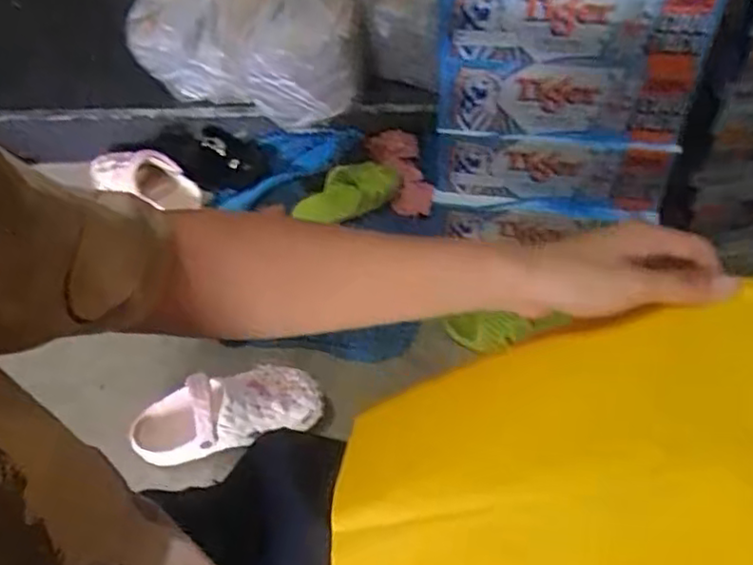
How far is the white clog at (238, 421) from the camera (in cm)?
91.5
